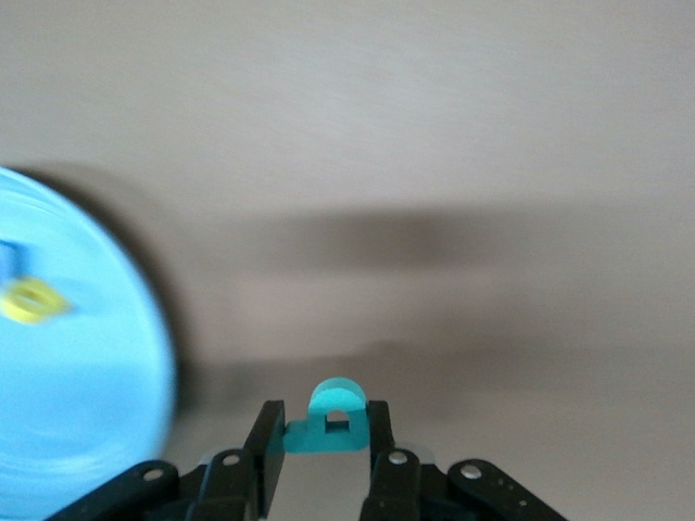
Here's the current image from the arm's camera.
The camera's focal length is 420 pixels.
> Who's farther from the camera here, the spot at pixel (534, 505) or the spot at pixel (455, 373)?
The spot at pixel (455, 373)
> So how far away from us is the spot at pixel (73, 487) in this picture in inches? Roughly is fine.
9 inches
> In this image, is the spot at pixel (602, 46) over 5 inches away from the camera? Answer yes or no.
Yes
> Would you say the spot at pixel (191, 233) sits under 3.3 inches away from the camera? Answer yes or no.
No
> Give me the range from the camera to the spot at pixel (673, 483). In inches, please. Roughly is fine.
9 inches
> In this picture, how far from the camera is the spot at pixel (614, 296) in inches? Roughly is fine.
8 inches
